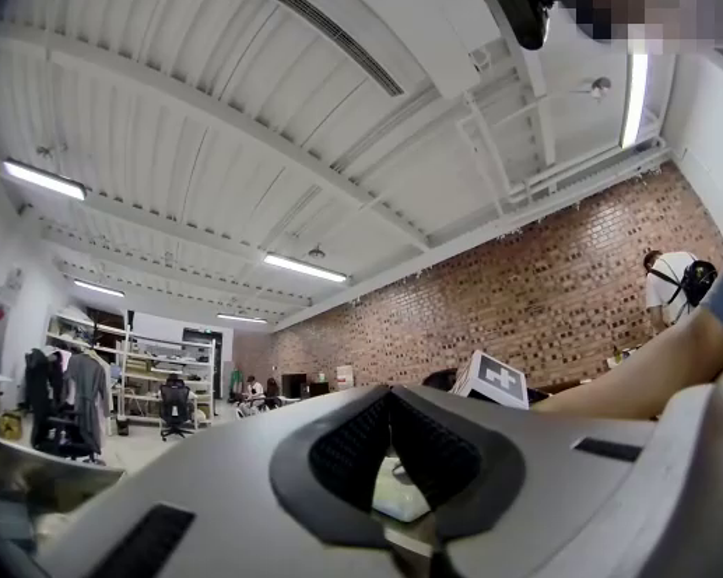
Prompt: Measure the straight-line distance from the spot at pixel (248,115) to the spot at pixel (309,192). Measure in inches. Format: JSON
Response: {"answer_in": 33.6}

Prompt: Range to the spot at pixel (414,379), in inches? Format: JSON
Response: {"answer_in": 95.2}

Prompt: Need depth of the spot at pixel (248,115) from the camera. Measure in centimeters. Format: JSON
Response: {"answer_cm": 112.5}

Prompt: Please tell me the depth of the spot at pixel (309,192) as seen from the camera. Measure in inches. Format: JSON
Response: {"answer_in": 73.4}

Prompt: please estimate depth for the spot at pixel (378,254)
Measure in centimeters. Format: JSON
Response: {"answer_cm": 297.2}

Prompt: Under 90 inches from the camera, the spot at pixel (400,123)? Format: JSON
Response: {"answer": true}

